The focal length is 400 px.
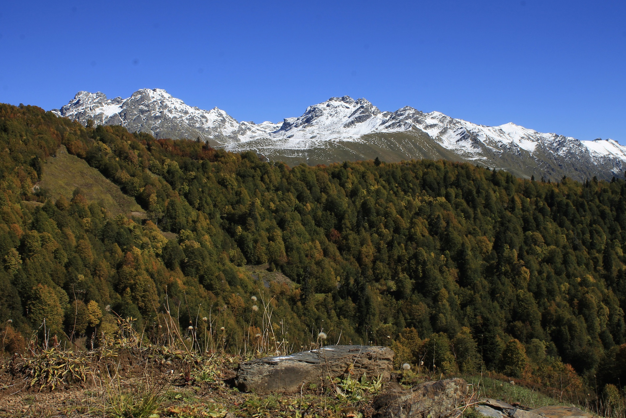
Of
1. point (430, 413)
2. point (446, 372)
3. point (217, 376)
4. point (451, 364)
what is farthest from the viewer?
point (451, 364)

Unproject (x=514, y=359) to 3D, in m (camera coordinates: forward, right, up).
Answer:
(61.99, 31.10, -23.20)

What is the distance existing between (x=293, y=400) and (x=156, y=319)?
5.21 m

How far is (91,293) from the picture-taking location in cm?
7031

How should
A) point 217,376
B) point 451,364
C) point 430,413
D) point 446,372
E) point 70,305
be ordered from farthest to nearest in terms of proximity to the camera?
point 70,305 → point 451,364 → point 446,372 → point 217,376 → point 430,413

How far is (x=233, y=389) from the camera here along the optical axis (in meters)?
8.06

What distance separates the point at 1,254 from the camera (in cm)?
7306

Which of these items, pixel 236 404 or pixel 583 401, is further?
pixel 583 401

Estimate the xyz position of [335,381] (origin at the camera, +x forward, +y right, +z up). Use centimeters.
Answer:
(830, 46, -356)

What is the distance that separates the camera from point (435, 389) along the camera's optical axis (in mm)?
6976

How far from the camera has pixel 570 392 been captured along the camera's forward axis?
1546 centimetres

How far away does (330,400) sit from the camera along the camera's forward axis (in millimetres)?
7523

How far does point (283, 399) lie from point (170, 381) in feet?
7.88

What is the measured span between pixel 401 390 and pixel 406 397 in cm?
133

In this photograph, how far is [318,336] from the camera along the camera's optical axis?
968 cm

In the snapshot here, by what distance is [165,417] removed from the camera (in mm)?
6246

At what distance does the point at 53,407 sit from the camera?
6.88 m

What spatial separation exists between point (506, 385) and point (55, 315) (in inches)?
2514

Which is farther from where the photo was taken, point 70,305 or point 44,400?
point 70,305

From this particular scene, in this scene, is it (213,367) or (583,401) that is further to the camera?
(583,401)

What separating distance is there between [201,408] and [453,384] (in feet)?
14.2

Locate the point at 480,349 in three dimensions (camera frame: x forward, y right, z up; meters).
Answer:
(58.71, 24.51, -20.58)

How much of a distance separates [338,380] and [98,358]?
533 centimetres
